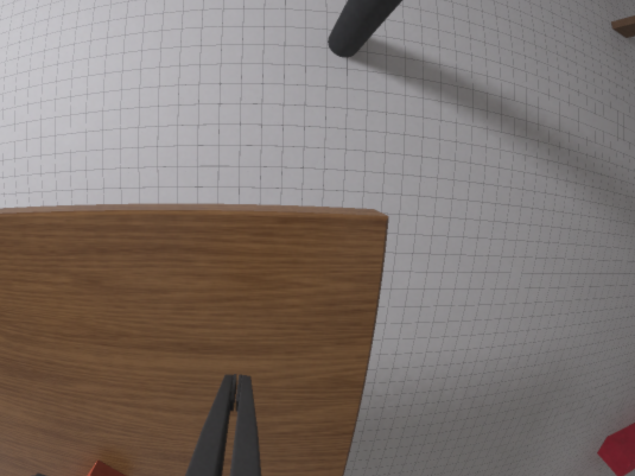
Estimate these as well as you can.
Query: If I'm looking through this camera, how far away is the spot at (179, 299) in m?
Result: 0.169
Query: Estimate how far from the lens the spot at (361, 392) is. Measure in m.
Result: 0.196
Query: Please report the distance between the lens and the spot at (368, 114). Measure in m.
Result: 0.940
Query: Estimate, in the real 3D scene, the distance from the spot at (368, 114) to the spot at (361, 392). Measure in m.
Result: 0.870
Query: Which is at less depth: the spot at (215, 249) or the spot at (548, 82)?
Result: spot at (215, 249)
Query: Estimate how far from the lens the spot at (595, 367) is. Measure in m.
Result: 1.341
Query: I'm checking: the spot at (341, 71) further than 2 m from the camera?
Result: Nope.
